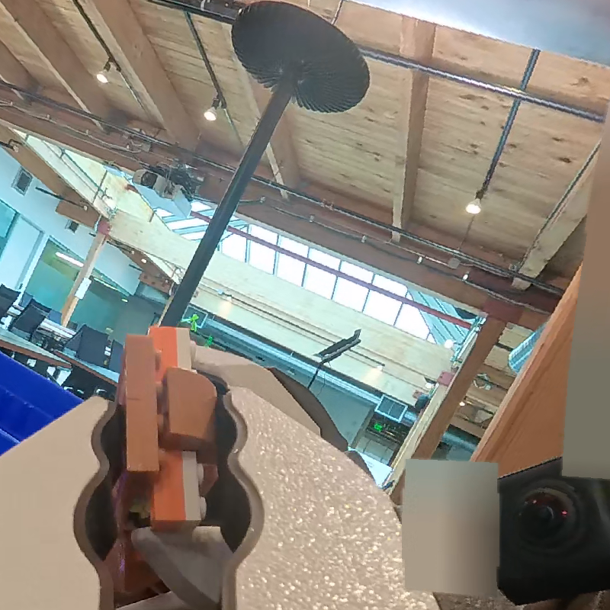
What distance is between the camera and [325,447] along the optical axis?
108 mm

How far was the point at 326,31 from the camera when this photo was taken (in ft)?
5.832

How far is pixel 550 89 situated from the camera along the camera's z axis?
4324mm

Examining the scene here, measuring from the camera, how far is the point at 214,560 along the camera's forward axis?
132 millimetres

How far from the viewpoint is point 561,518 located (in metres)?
0.217

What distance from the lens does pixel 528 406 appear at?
5.911 feet

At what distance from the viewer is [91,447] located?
0.100m

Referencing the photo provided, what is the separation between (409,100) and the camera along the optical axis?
449.5 centimetres

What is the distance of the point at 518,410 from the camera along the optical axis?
1.805m
